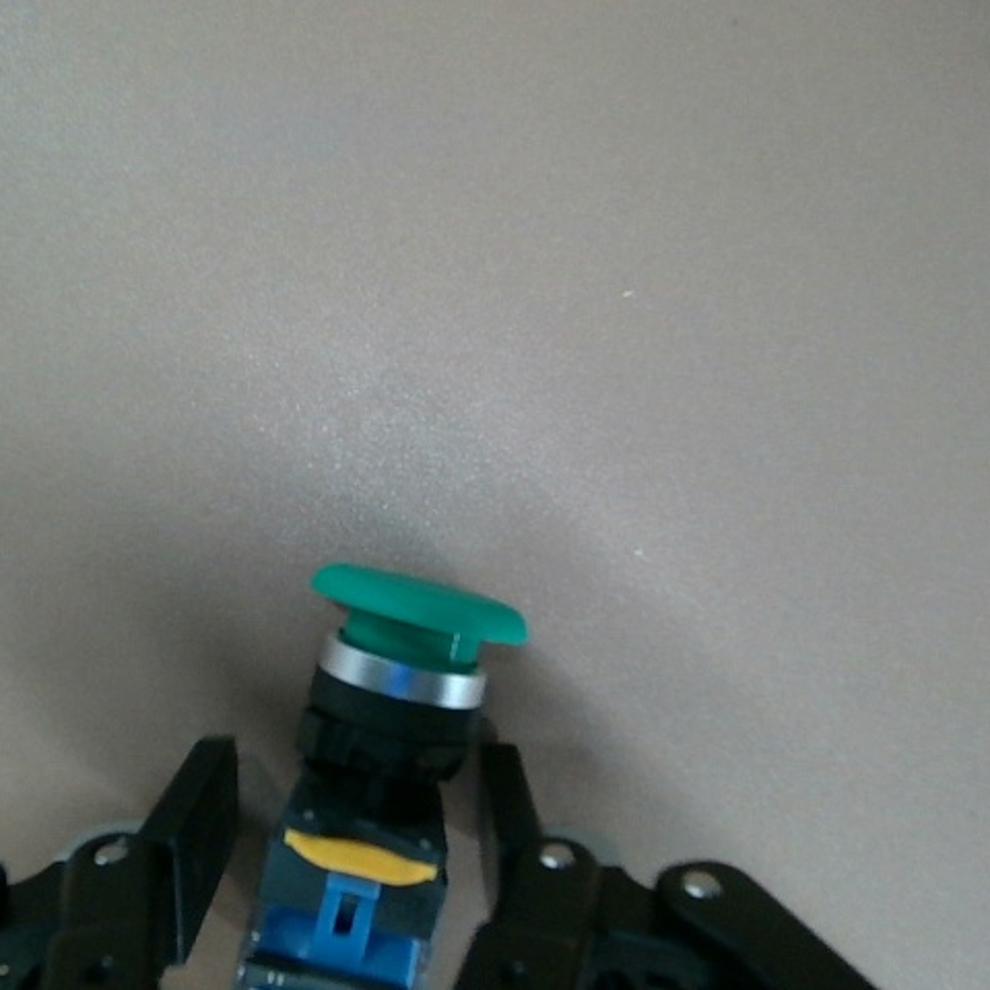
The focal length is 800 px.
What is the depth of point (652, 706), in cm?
15.8
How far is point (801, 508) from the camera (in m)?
0.160
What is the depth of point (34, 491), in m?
0.159
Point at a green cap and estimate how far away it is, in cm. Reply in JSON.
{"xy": [421, 623], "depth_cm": 12.8}
